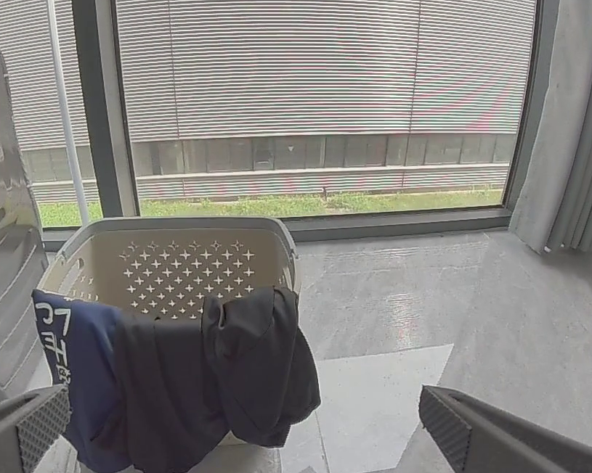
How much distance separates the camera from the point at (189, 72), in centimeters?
103.9cm
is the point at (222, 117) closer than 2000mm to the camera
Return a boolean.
true
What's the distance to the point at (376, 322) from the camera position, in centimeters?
97.7cm
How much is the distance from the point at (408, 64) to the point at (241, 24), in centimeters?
55.6cm
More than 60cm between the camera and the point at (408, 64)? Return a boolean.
true
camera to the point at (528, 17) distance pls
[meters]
1.143m
